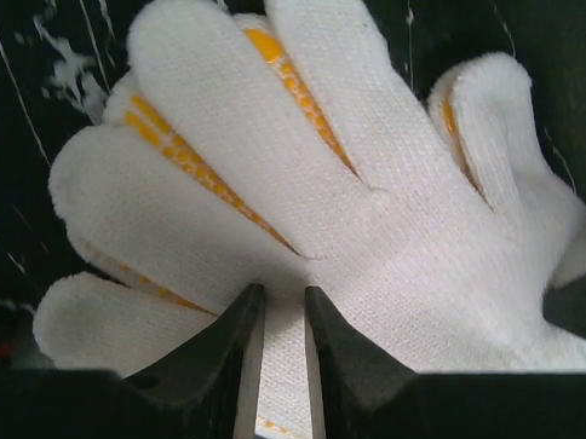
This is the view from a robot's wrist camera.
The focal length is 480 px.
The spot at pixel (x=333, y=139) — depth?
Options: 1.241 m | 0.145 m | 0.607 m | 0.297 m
0.145 m
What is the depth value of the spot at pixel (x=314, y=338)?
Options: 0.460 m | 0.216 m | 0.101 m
0.101 m
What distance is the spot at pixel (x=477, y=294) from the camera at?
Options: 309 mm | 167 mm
167 mm
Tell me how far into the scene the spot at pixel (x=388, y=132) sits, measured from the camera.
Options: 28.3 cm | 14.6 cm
14.6 cm
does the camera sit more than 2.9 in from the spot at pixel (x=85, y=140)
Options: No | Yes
Yes
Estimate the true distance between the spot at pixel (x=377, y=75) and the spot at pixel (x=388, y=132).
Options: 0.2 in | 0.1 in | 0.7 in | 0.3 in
0.7 in
